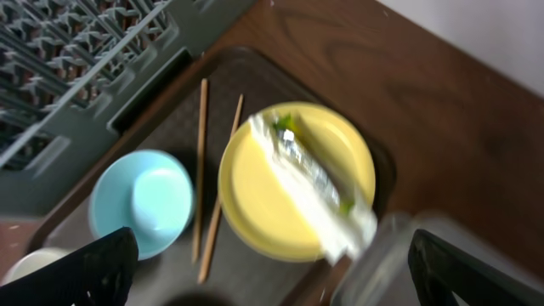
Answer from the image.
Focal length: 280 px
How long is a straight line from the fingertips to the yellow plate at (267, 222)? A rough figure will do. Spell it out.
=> two hundred fifty-two millimetres
